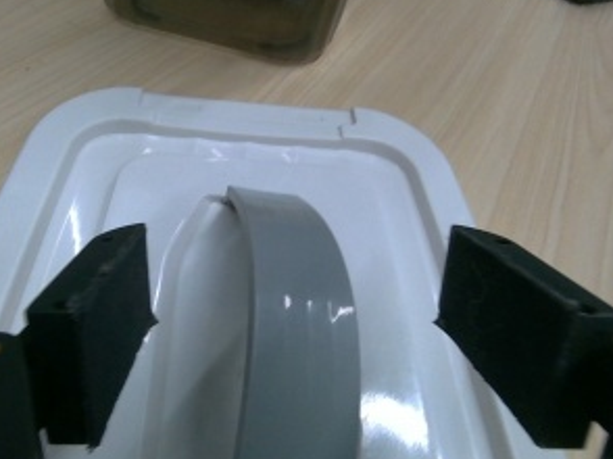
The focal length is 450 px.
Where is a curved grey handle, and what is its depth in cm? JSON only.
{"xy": [301, 416], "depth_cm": 8.9}
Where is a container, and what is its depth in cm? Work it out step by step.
Pixel: (267, 13)
Edges: (124, 17), (338, 17)
Apparent size = 338 - 124 = 214 px
True size ≈ 11.2 cm
Distance = focal length × true size / apparent size = 450 × 11.2 / 214 = 23.6 cm
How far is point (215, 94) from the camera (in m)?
0.216
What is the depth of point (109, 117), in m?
0.186
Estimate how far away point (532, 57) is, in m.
0.274
